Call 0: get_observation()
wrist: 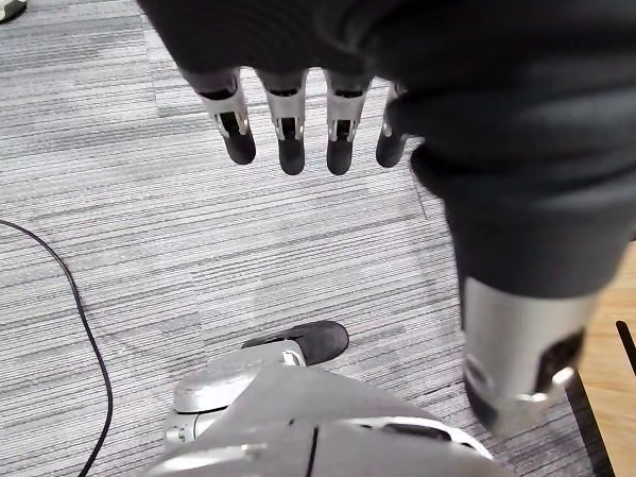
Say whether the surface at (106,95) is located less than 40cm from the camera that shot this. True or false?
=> False
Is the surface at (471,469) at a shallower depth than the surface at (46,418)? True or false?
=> True
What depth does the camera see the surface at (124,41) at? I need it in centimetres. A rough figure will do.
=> It's roughly 66cm from the lens.
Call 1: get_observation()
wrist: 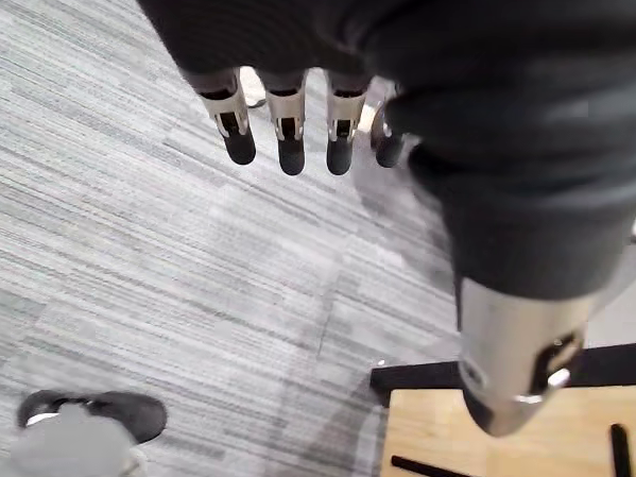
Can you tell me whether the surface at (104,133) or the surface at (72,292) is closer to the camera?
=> The surface at (72,292), by the look of it.
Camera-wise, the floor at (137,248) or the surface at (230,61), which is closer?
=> The surface at (230,61), by the look of it.
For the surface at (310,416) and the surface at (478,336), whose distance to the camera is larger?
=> That would be the surface at (310,416).
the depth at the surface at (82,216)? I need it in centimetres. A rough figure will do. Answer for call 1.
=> 58cm.
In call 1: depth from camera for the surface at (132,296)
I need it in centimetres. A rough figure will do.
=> 56cm from the camera.
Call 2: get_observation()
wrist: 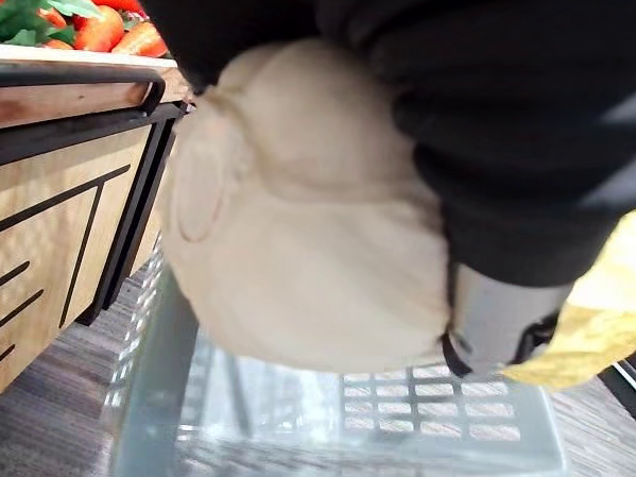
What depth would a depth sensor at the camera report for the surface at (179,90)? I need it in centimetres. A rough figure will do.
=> That's 76cm.
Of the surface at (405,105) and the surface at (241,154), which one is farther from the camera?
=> The surface at (241,154) lies farther out.
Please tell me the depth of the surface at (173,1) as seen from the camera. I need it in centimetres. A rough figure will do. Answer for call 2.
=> The camera is 7cm from the surface at (173,1).
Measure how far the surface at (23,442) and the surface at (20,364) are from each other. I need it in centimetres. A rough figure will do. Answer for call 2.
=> Best guess: 16cm.
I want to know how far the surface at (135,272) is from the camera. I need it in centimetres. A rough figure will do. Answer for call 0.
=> About 55cm from the camera.
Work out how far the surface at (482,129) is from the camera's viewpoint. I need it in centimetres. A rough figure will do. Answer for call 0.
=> Roughly 6cm.
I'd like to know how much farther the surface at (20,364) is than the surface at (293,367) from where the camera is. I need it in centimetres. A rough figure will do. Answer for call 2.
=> Approximately 57cm.
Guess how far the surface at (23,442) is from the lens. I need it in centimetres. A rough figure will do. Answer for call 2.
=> That's 65cm.
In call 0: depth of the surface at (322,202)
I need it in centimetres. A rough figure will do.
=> Approximately 63cm.
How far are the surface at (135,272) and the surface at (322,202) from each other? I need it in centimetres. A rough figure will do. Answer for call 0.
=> approx 35cm
